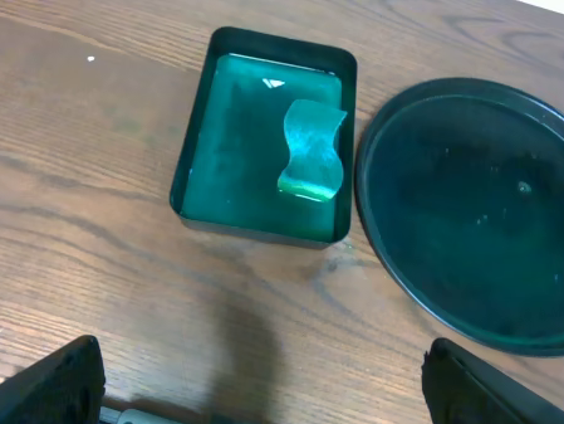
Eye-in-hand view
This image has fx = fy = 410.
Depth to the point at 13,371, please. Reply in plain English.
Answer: Relative to the camera, the point at 13,371 sits at a depth of 356 millimeters.
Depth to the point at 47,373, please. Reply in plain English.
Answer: Relative to the camera, the point at 47,373 sits at a depth of 71 millimeters.
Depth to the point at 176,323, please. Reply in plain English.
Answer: Relative to the camera, the point at 176,323 sits at a depth of 395 millimeters.
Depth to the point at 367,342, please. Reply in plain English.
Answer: Relative to the camera, the point at 367,342 sits at a depth of 417 millimeters.
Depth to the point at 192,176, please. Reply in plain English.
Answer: Relative to the camera, the point at 192,176 sits at a depth of 459 millimeters.
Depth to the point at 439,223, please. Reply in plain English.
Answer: Relative to the camera, the point at 439,223 sits at a depth of 482 millimeters.
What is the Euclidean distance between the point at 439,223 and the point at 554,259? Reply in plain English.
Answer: Between the point at 439,223 and the point at 554,259, the distance is 142 millimeters.
